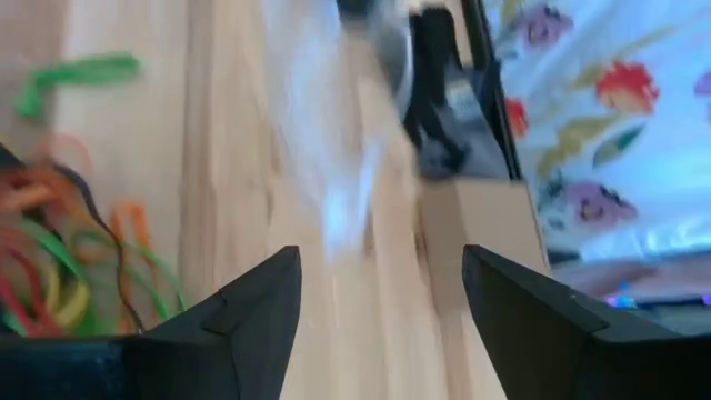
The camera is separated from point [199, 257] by 9.2 in.
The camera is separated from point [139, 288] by 8.2 in.
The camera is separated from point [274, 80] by 11.7 in.
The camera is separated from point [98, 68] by 9.1 in.
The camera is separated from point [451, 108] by 15.1 in.
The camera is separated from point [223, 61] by 11.0 in.
